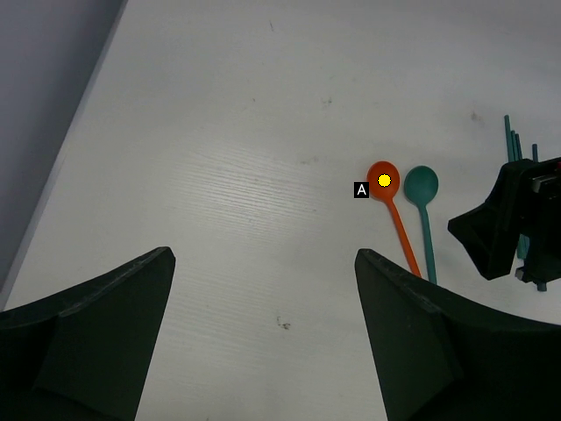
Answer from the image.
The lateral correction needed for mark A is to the right.
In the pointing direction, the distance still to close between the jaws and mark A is 7.7 inches.
